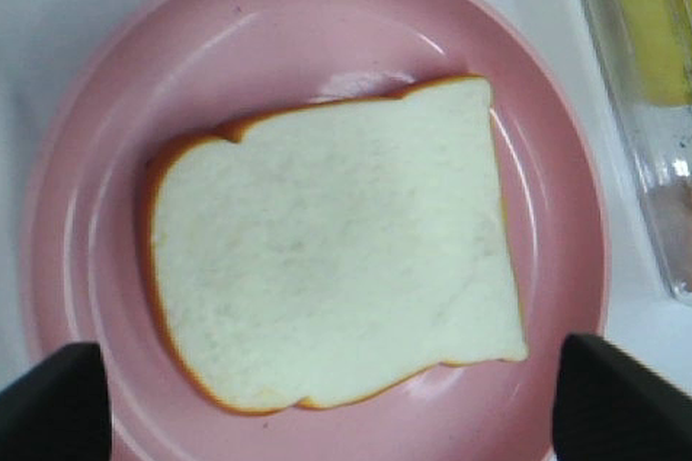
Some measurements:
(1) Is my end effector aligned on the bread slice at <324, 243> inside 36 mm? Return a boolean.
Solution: true
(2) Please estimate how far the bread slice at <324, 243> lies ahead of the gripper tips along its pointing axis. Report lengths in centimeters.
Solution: approximately 11.6 cm
